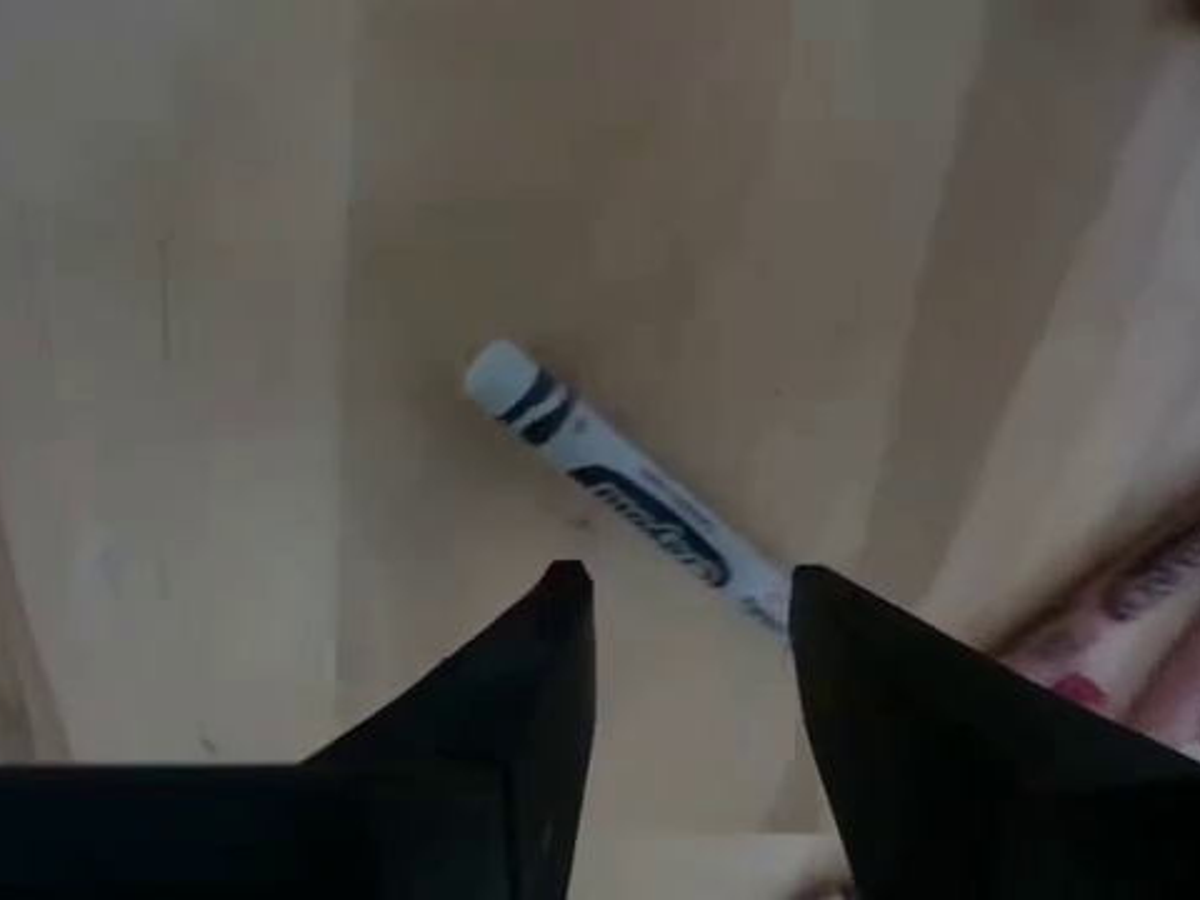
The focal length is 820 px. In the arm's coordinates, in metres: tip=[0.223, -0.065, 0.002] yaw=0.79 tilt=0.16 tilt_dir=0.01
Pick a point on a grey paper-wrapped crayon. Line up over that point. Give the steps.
Grey paper-wrapped crayon: at (628, 488)
Spot straight below the gripper: (685, 537)
Gap right in the image: about -0.008 m
Gap up in the image: about 0.009 m
Image right, in the arm's axes = (cos(yaw), sin(yaw)) = (cos(0.79), sin(0.79)) = (0.704, 0.710)
Image up, in the arm's axes = (-sin(yaw), cos(yaw)) = (-0.710, 0.704)
Move = gap right * image right + gap up * image up = -0.008 * (0.704, 0.710) + 0.009 * (-0.710, 0.704) = (-0.012, 0.001) m
Goal = tip + move = (0.223, -0.065) + (-0.012, 0.001) = (0.211, -0.064) m
Length of the move = sqrt((-0.012)^2 + 0.001^2) = 0.012 m
Already lined up (within 0.02 m)? 0.012 < 0.02, so yes
